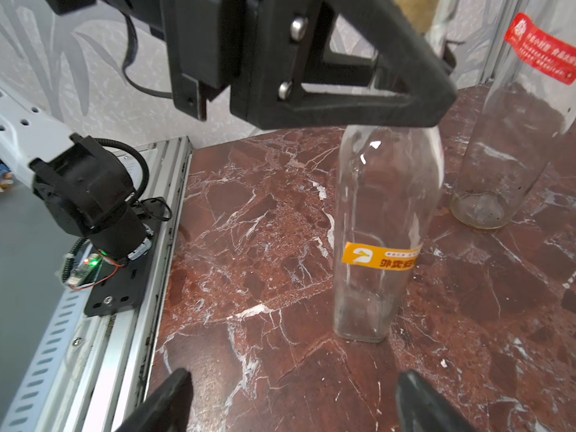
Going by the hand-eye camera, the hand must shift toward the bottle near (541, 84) up.
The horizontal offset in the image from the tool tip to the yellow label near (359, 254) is 43 mm to the right.
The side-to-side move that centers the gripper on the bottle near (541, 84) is 208 mm to the right.
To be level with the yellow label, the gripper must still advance 85 mm.
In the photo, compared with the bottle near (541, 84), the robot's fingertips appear lower.
